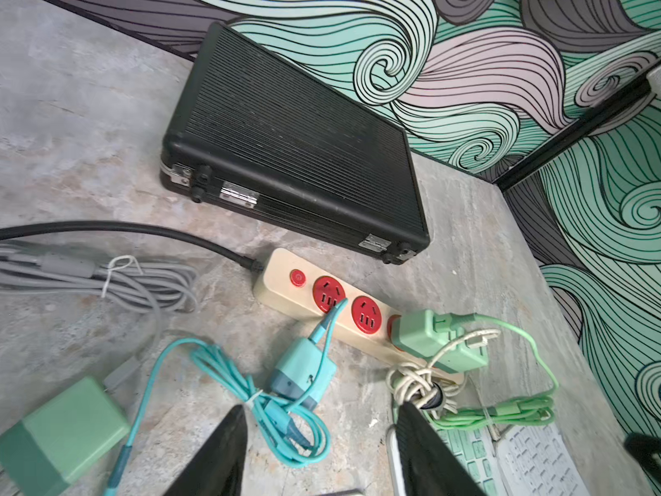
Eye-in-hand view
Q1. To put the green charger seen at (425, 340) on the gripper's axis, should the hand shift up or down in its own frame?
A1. In the gripper's own frame, the vertical direction toward the green charger seen at (425, 340) is down.

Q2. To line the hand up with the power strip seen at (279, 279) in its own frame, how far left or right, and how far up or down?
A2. To center the power strip seen at (279, 279) on the tool axis, the gripper moves 3.9 cm left and 4.6 cm down.

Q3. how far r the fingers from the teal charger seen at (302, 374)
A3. The gap between the jaw tips and the teal charger seen at (302, 374) is about 13.6 cm.

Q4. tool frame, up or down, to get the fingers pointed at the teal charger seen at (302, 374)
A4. For pointing at the teal charger seen at (302, 374), the required vertical shift in the end effector's frame is down.

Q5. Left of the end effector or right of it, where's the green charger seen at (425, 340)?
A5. Relative to the gripper, the green charger seen at (425, 340) is on the right.

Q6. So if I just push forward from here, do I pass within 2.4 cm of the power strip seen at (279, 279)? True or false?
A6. false

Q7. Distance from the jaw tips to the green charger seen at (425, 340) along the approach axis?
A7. Measured along the approach axis, the fingertips are short of the green charger seen at (425, 340) by 12.7 cm.

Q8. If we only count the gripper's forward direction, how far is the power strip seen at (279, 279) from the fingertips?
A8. The fingertips would draw level with the power strip seen at (279, 279) after a forward move of 15.3 cm.

